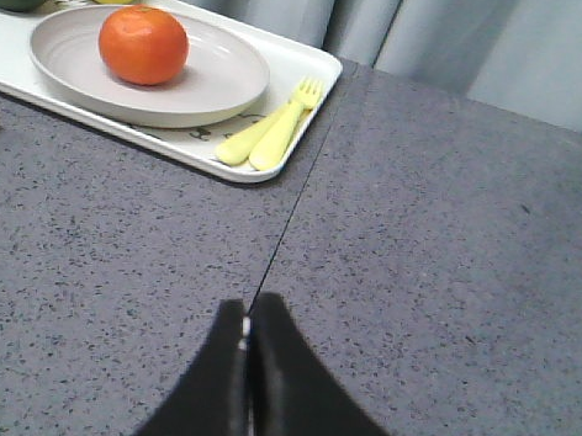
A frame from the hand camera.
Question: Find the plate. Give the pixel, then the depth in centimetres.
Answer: 227,81, 54.9 centimetres

